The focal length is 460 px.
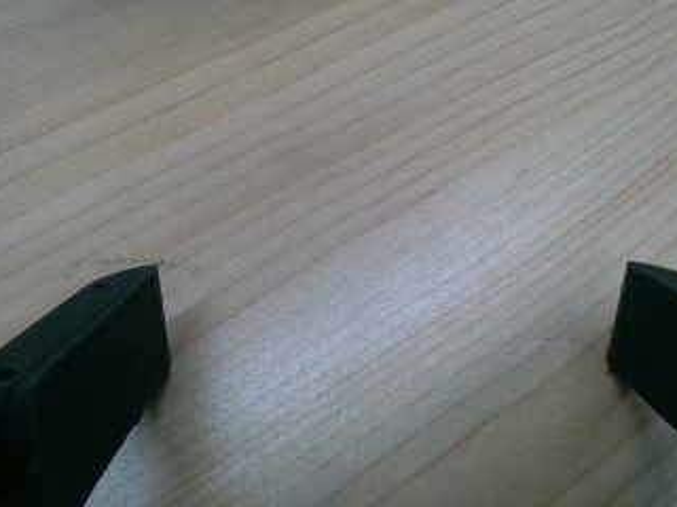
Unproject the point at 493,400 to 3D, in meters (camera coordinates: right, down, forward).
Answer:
(0.029, 0.027, 0.084)

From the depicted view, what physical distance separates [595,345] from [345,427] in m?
0.05

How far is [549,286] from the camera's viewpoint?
0.09 meters

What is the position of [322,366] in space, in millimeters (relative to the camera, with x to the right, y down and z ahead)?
(-3, 21, 87)

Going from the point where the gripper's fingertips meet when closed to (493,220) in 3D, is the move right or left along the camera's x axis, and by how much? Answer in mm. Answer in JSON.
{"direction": "right", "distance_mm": 24}

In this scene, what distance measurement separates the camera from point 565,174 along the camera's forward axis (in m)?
0.11

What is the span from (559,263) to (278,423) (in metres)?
0.07

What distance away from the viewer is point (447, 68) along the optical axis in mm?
121

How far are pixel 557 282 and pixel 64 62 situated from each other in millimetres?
136

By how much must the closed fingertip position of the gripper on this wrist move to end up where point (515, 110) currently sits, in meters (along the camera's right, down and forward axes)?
(0.034, -0.042, 0.002)

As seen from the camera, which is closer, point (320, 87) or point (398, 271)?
point (398, 271)

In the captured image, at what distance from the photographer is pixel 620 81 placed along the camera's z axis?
0.12 meters

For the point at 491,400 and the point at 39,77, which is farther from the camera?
the point at 39,77

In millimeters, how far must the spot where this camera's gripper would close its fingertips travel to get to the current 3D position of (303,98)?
50

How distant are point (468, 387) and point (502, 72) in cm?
8.3

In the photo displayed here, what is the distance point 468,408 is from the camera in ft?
0.27

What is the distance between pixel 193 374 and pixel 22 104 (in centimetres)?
8.7

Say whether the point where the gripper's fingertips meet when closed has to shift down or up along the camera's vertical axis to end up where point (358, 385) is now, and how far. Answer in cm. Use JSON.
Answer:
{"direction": "down", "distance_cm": 1.8}

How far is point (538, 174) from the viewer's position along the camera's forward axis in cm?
10.6

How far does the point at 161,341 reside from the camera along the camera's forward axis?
0.247 ft

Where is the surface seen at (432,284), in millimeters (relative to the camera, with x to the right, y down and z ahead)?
(19, 6, 94)

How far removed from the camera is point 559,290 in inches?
3.67

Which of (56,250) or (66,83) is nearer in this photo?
(56,250)

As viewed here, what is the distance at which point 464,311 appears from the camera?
3.60 inches

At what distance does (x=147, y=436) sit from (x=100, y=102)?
85 mm
